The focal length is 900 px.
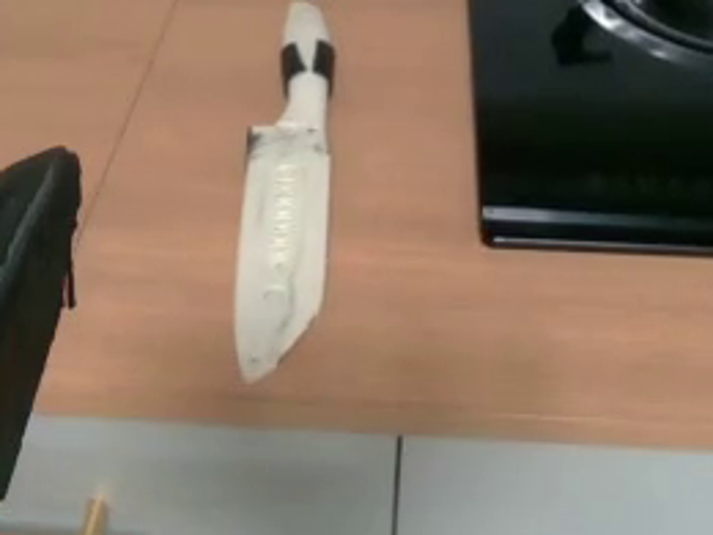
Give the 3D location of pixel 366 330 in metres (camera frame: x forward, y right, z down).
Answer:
(0.397, 0.004, 0.026)

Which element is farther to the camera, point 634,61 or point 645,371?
point 634,61

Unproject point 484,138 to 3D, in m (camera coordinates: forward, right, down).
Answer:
(0.470, 0.067, -0.069)

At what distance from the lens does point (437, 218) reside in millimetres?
437

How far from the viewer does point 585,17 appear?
1.779 feet

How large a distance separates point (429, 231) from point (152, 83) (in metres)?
0.182

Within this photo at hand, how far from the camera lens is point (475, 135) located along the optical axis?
0.474 m

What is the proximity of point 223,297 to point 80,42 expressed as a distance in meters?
0.213

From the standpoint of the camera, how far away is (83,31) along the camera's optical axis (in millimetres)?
525

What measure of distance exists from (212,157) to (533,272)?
0.558 feet

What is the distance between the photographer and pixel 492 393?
1.249 feet

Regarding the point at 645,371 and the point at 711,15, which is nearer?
the point at 645,371

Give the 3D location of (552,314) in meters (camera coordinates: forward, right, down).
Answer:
(0.406, 0.088, 0.020)

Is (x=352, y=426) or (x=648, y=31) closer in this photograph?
(x=352, y=426)

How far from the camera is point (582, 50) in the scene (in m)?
0.520

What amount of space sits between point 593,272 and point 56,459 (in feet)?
0.939

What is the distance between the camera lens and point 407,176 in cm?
45.3

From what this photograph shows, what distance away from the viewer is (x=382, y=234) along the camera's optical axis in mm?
429

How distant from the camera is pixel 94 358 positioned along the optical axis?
38.3cm

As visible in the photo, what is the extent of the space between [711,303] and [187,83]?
29.4 centimetres
